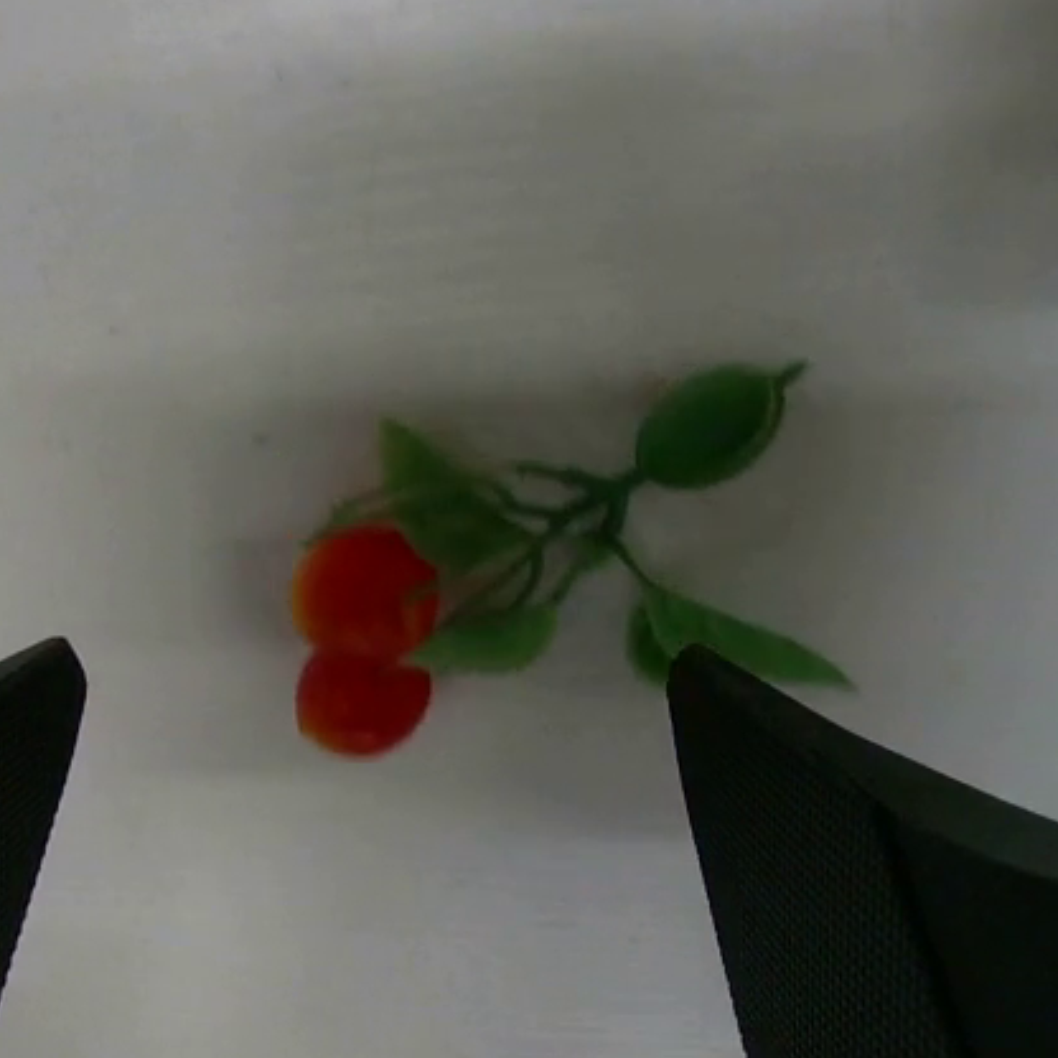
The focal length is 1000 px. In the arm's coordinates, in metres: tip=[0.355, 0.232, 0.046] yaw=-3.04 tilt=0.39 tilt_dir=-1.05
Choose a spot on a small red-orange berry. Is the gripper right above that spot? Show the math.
Small red-orange berry: pixel (359, 705)
Where the gripper would land: (386, 627)
Error right in the picture ≈ -0.006 m
Error up in the picture ≈ -0.018 m
Picture right, in the arm's axes = (cos(yaw), sin(yaw)) = (cos(-3.04), sin(-3.04)) = (-0.995, -0.101)
Picture up, in the arm's axes = (-sin(yaw), cos(yaw)) = (0.101, -0.995)
Move = error right · picture right + error up · picture up = -0.006 · (-0.995, -0.101) + (-0.018) · (0.101, -0.995) = (0.004, 0.019) m
New position = tip + move = (0.355, 0.232) + (0.004, 0.019) = (0.359, 0.251) m
Distance to move = √(0.004² + 0.019²) = 0.019 m
Lined up (within 0.02 m)? 0.019 < 0.02, so yes
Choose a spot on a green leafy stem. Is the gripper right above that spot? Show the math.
Green leafy stem: pixel (507, 550)
Where the gripper would land: (386, 627)
Error right in the picture ≈ 0.017 m
Error up in the picture ≈ 0.004 m
Picture right, in the arm's axes = (cos(yaw), sin(yaw)) = (cos(-3.04), sin(-3.04)) = (-0.995, -0.101)
Picture up, in the arm's axes = (-sin(yaw), cos(yaw)) = (0.101, -0.995)
Move = error right · picture right + error up · picture up = 0.017 · (-0.995, -0.101) + 0.004 · (0.101, -0.995) = (-0.017, -0.006) m
New position = tip + move = (0.355, 0.232) + (-0.017, -0.006) = (0.338, 0.226) m
Distance to move = √((-0.017)² + (-0.006)²) = 0.018 m
Lined up (within 0.02 m)? 0.018 < 0.02, so yes
